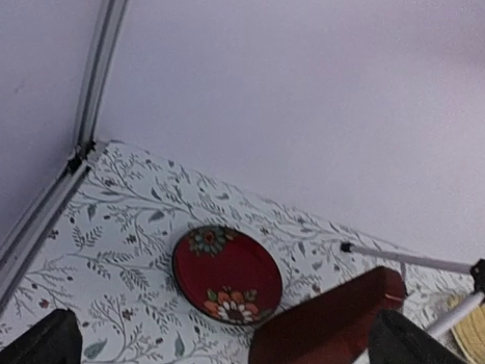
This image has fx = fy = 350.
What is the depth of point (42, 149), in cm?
45.6
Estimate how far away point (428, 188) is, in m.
0.59
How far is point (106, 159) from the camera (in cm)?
55.7
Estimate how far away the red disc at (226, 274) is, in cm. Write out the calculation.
Real size ≈ 15.8 cm
Edges: (174, 249), (279, 301)
Apparent size = sqrt((279 - 174)^2 + (301 - 249)^2) = 117 px
Depth = focal length * real size / apparent size = 350 * 15.8 / 117 = 47.3 cm
